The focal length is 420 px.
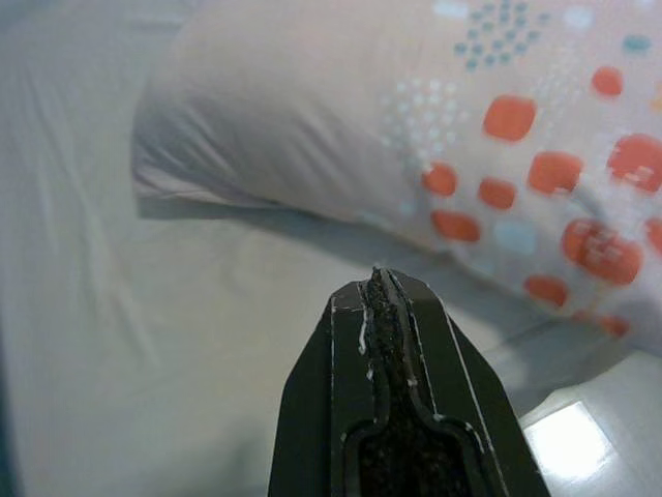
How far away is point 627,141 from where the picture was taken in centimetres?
24.0

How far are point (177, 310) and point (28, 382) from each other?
16.9 centimetres

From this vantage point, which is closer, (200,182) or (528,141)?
(528,141)

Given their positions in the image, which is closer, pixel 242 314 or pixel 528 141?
pixel 528 141

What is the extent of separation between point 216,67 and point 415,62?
16.2cm

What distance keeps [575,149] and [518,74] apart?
0.059m

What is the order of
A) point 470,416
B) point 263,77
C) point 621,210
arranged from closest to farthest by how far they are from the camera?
point 470,416
point 621,210
point 263,77

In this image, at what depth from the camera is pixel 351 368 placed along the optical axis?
69mm

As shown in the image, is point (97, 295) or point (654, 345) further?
point (97, 295)

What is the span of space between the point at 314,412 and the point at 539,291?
26.3cm

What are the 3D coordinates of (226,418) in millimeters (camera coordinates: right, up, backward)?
(-95, -153, -377)

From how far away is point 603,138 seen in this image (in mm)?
242

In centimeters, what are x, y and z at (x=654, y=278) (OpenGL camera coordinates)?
(18.6, -1.6, -23.7)

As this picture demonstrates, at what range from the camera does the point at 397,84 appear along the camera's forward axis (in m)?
0.277

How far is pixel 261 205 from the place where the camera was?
0.427 metres

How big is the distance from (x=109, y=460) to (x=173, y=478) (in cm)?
6.7

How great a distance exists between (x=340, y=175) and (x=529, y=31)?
15.5cm

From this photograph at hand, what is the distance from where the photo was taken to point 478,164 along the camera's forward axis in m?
0.263

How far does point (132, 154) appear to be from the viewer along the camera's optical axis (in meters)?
0.423

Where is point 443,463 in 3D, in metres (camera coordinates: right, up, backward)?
(0.016, -0.030, -0.059)

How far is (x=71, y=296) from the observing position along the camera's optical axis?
0.465 metres

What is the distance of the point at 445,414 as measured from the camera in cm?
6.0

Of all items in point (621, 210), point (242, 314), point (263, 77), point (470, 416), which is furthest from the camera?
point (242, 314)
